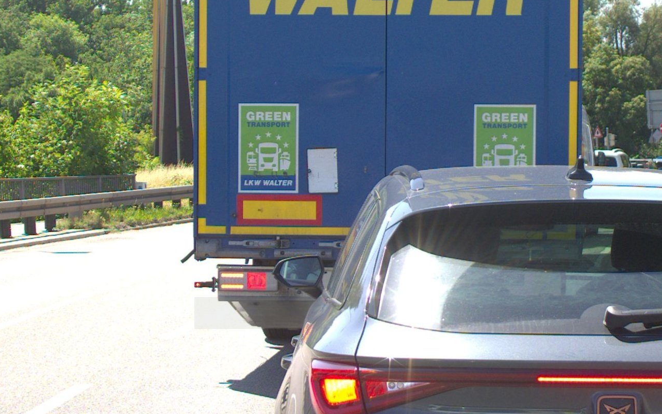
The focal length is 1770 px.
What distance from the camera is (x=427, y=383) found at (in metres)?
4.19

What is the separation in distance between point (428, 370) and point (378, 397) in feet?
0.44

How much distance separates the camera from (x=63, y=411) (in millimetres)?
10433

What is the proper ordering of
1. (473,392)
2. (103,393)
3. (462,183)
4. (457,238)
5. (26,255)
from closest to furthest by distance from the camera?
1. (473,392)
2. (457,238)
3. (462,183)
4. (103,393)
5. (26,255)

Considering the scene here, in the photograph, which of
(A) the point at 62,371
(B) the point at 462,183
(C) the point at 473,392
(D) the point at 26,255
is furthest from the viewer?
(D) the point at 26,255

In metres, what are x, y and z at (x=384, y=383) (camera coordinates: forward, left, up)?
(4.31, -0.13, -0.43)

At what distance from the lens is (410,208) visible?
16.4ft

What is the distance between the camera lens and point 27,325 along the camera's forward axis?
51.6 feet

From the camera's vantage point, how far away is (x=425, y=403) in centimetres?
426

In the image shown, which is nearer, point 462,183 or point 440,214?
point 440,214

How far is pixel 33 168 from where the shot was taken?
42673 millimetres

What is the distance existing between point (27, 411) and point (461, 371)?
21.8ft

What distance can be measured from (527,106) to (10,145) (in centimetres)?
3268

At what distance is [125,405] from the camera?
1075 cm

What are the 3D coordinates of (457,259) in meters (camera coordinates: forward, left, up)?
(4.68, -0.33, -0.14)

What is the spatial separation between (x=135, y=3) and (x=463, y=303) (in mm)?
7606

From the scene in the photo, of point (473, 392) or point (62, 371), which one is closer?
point (473, 392)

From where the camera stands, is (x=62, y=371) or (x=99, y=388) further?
(x=62, y=371)

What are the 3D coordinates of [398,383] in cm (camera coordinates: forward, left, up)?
(428, -16, -42)

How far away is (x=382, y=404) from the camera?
4282 millimetres

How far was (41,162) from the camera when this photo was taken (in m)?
42.7

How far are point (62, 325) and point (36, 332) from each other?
64 centimetres

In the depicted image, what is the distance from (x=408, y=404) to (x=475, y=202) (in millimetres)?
970
